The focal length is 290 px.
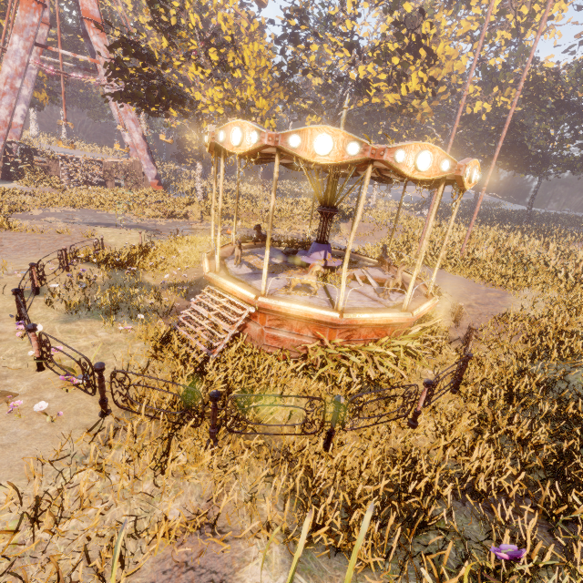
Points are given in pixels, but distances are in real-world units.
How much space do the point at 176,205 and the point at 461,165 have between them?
24.6 meters

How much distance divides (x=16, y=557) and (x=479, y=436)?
7.06m

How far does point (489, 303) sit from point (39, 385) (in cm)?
1369

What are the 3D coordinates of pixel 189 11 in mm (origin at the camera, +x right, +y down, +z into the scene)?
(-8074, -22267, 23172)

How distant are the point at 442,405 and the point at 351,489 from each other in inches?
121

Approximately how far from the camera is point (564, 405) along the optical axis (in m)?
6.60

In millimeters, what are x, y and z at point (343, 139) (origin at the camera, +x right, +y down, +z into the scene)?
(990, -2866, 5508)

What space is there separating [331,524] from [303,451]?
1.12m

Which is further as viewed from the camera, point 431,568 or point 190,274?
point 190,274

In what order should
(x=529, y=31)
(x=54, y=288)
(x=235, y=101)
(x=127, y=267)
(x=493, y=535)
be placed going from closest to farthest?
(x=493, y=535) → (x=54, y=288) → (x=127, y=267) → (x=235, y=101) → (x=529, y=31)

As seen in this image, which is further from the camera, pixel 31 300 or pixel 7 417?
pixel 31 300

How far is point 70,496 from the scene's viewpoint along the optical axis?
3.80 meters

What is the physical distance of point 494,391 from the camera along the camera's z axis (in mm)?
7113

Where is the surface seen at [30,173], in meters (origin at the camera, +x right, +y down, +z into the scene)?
(-26.36, -11.91, 29.44)

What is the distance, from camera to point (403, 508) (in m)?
4.36

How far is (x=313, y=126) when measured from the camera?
5520 mm

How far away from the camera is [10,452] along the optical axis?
4.24 m

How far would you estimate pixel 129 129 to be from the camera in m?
31.3

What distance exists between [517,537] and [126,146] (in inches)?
1709

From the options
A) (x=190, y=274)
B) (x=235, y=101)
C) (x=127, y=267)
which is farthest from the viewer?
(x=235, y=101)

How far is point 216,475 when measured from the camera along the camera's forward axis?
4363 mm

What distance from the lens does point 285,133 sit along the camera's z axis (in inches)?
223

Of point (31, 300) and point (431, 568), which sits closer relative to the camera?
point (431, 568)
